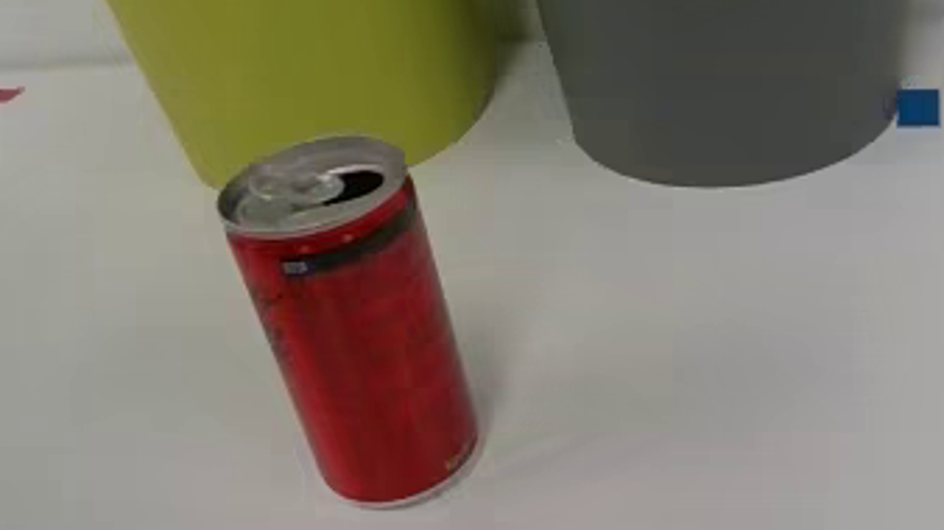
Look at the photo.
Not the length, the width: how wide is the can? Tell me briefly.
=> Probably around 0.049 m.
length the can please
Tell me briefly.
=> Looks like 0.110 m.
